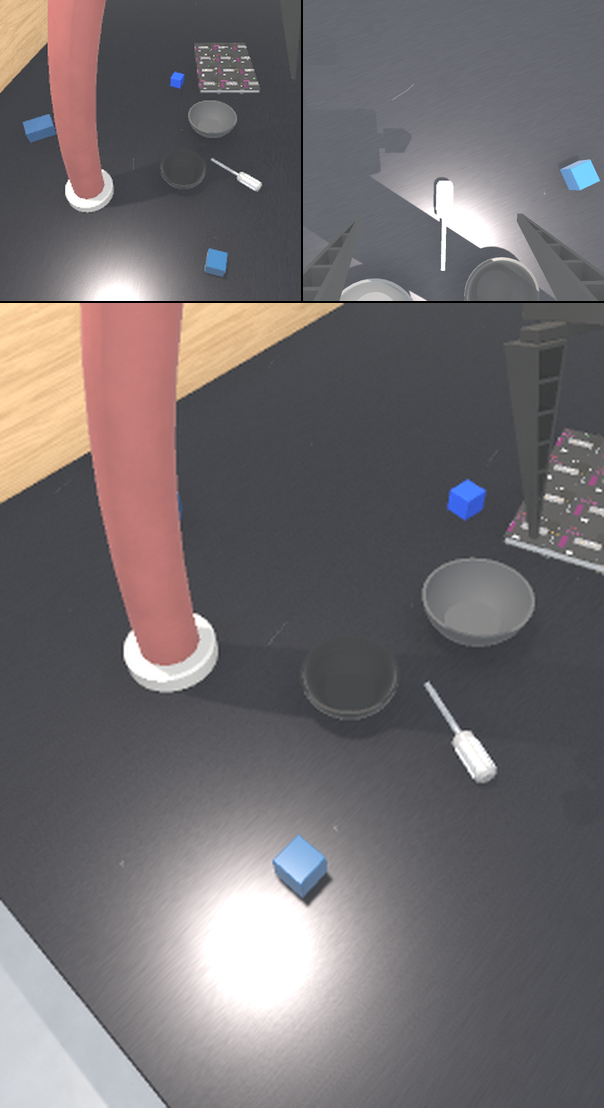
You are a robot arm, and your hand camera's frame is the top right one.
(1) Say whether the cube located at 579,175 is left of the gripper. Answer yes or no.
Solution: no
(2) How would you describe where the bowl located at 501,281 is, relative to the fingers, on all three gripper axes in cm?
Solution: right 9.0 cm, down 18.2 cm, forward 20.3 cm
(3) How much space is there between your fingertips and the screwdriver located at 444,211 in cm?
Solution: 23.3 cm
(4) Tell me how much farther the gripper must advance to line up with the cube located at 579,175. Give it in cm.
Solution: 22.9 cm
